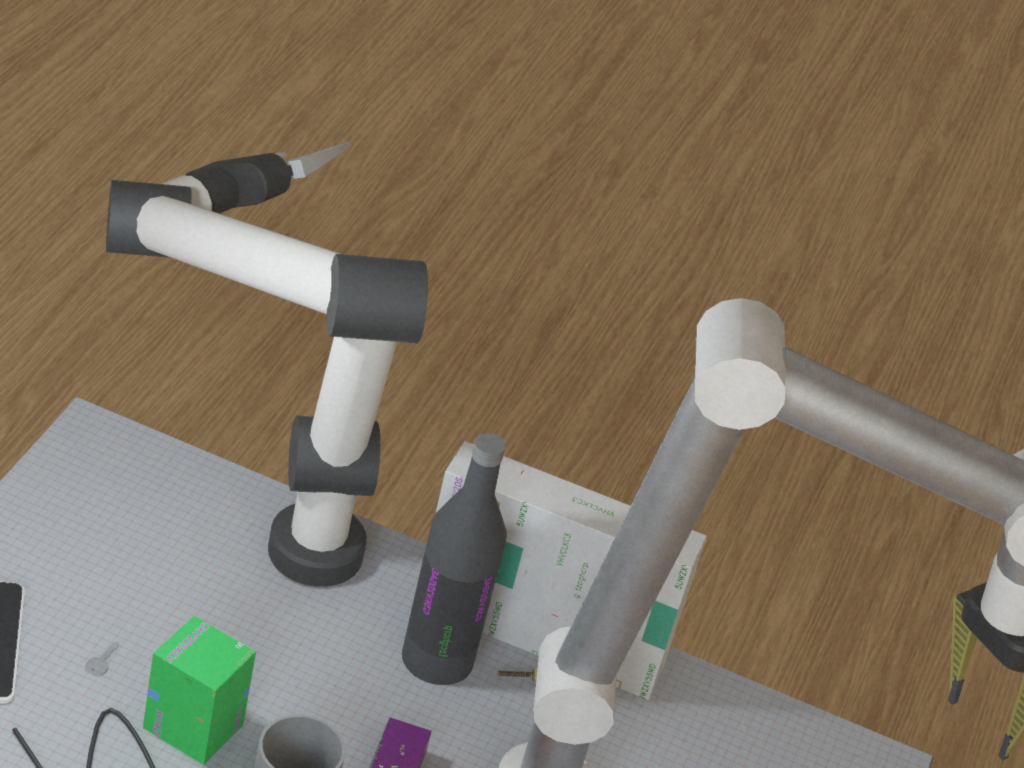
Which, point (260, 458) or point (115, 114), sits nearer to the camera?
point (260, 458)

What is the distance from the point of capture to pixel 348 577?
2.607 m

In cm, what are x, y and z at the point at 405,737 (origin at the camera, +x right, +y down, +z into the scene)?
(-10.4, 34.6, 241.6)

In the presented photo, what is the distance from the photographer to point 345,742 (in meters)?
2.443

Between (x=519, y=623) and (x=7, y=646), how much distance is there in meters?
0.523

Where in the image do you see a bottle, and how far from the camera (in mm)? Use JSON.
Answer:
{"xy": [458, 574], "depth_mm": 2425}

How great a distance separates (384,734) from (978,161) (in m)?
2.663

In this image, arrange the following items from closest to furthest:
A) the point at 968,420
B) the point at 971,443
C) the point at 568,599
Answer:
the point at 971,443
the point at 568,599
the point at 968,420

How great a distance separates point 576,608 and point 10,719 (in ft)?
1.892

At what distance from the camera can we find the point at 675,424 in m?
2.110

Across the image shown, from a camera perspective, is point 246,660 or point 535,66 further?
point 535,66

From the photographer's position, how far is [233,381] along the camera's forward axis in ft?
12.627

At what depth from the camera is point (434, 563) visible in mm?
2434

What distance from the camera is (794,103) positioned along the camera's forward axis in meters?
4.782

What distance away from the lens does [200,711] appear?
234.7cm

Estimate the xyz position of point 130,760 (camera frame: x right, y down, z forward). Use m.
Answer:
(-0.367, 0.363, 2.375)

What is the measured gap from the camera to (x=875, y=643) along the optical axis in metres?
3.671

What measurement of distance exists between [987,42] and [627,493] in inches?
68.91
